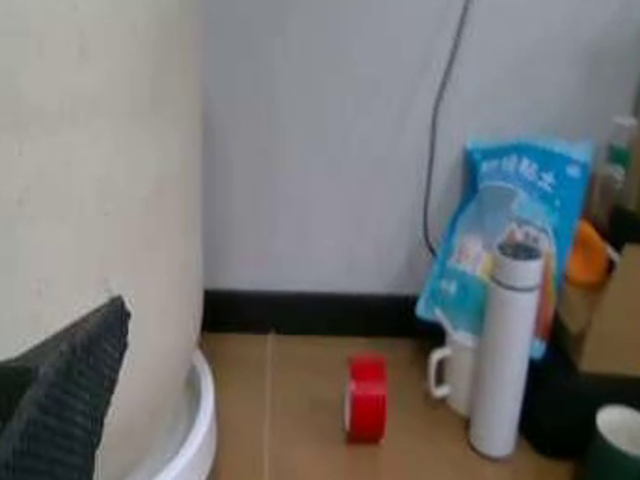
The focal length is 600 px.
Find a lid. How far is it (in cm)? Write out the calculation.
Location: (520, 259)
Endpoints: (493, 265), (542, 265)
Apparent size = 542 - 493 = 49 px
True size: about 5.8 cm
Distance from the camera = focal length * true size / apparent size = 600 * 5.8 / 49 = 71.0 cm
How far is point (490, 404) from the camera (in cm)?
82.0
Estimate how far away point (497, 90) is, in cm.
96.5
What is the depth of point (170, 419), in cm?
67.9
